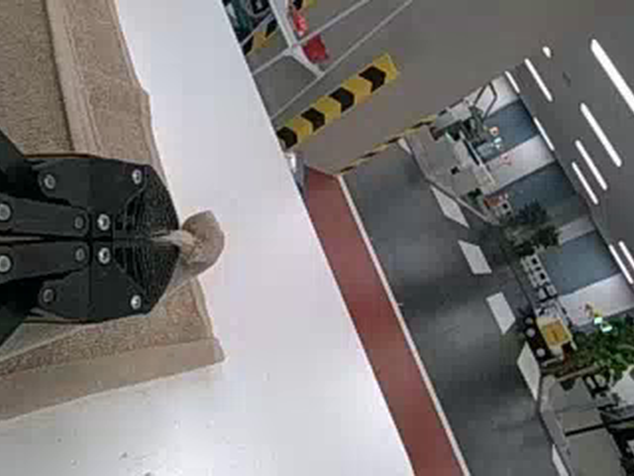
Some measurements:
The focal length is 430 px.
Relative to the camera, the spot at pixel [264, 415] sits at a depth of 289 mm.
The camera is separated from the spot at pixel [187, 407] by 243 mm.
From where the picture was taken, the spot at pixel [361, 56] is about 2151 mm away.
